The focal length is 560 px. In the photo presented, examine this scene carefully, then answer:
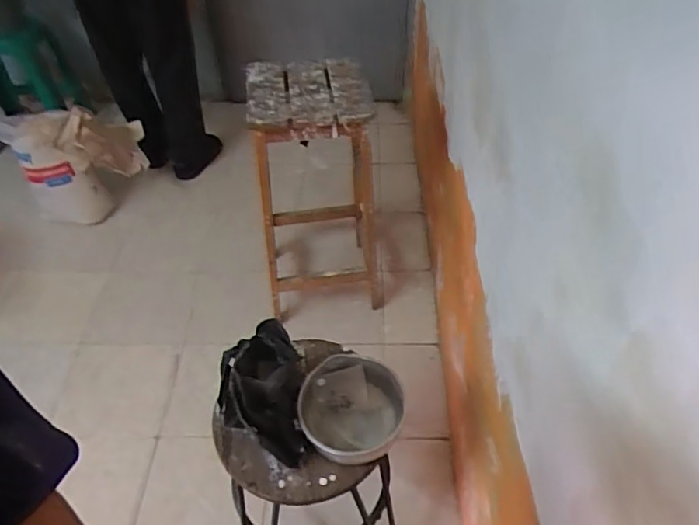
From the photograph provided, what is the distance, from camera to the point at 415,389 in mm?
1633

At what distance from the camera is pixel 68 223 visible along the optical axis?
2.098 meters

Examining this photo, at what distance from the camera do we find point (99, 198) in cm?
204.1

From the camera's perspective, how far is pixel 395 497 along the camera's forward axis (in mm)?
1394

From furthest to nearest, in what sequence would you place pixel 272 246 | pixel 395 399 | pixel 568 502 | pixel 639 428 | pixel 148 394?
pixel 272 246 > pixel 148 394 > pixel 395 399 > pixel 568 502 > pixel 639 428

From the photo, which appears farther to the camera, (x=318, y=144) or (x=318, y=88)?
(x=318, y=144)

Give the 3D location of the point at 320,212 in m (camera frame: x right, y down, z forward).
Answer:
(-0.097, -0.167, 1.869)

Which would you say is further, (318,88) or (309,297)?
(309,297)

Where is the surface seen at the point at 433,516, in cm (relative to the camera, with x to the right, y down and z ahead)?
(20.6, 62.1, 137.4)

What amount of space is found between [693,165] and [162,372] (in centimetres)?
142.6

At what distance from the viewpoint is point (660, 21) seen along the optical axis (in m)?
0.823

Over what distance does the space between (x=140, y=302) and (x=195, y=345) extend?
0.257m

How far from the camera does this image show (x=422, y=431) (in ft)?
4.997

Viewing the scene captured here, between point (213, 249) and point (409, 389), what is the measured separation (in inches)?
33.48

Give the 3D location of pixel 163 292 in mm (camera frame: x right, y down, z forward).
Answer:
(-619, 99, 1866)

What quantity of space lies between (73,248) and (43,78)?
3.286 feet

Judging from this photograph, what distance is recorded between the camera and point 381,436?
1012 millimetres

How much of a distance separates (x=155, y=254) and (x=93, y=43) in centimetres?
95.7

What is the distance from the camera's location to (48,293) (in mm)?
1899

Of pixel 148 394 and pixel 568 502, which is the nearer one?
pixel 568 502

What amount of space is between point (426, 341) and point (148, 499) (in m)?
0.894

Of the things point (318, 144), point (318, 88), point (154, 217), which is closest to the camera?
point (318, 88)

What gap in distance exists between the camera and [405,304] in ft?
6.209
